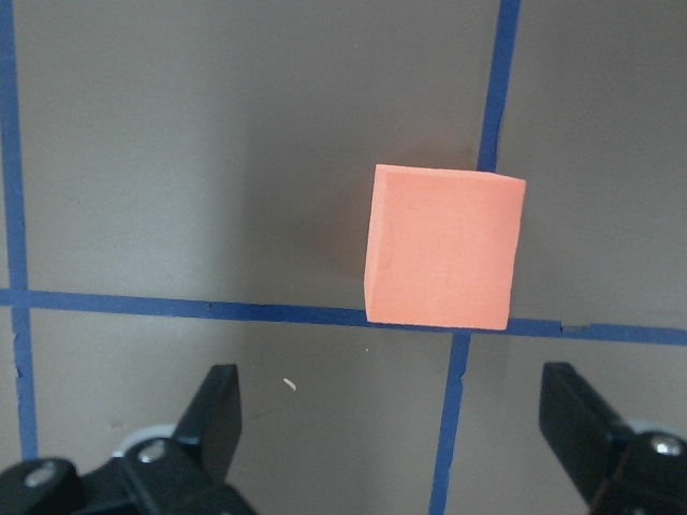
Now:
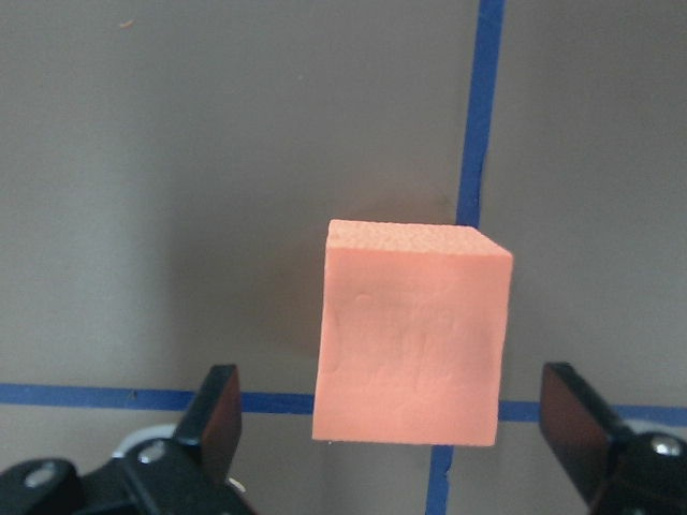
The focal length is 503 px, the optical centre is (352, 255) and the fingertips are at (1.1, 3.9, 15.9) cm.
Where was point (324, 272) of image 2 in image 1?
[373, 201]
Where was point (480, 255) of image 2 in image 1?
[501, 181]
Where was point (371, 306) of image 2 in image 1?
[416, 218]
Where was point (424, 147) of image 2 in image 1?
[453, 106]
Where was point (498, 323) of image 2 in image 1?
[513, 232]
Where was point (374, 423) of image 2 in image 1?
[415, 309]
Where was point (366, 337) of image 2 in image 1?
[411, 242]
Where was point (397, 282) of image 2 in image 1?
[437, 200]
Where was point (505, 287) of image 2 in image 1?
[519, 205]
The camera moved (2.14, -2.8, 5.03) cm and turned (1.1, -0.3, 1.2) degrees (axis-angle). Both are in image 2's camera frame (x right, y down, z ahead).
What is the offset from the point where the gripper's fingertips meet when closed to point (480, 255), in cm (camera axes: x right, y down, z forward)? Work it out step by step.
Match in image 1: (501, 181)
Lens distortion: small
With the camera's turn undone = (501, 181) rotated by (-1.1, 0.3, -1.2) degrees = (502, 188)
Parallax in y = 188 − 255 = -67 px
Pixels from centre = 188 − 255 = -67 px
Depth = (focal length × move down − pixels from centre × move ahead) / parallax = (503 × (-2.8) − (-67) × 5.03) / (-67) = (-1408.4 − (-337.01)) / (-67) = -1071.39 / (-67) = 16.0 cm
Right of the camera = (x − centre x) × depth / focal length = (480 − 352) × 16.0 / 503 = 4.1 cm
Down from the camera = (y − centre y) × depth / focal length = (255 − 255) × 16.0 / 503 = 0.0 cm
From the fingertips = (right, down, depth) − fingertips = (4.1, 0.0, 16.0) − (1.1, 3.9, 15.9) = (3.0, -3.9, 0.1) cm
Would the fingertips close on that exact spot? no
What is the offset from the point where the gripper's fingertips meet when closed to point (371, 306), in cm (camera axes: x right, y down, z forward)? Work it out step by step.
Match in image 1: (416, 218)
Lens distortion: small
With the camera's turn undone = (416, 218) rotated by (-1.1, 0.3, -1.2) degrees = (418, 226)
Parallax in y = 226 − 306 = -80 px
Pixels from centre = 226 − 255 = -29 px
Depth = (focal length × move down − pixels from centre × move ahead) / parallax = (503 × (-2.8) − (-29) × 5.03) / (-80) = (-1408.4 − (-145.87)) / (-80) = -1262.53 / (-80) = 15.8 cm
Right of the camera = (x − centre x) × depth / focal length = (371 − 352) × 15.8 / 503 = 0.6 cm
Down from the camera = (y − centre y) × depth / focal length = (306 − 255) × 15.8 / 503 = 1.6 cm
From the fingertips = (right, down, depth) − fingertips = (0.6, 1.6, 15.8) − (1.1, 3.9, 15.9) = (-0.5, -2.3, -0.1) cm
Would the fingertips close on that exact spot? no
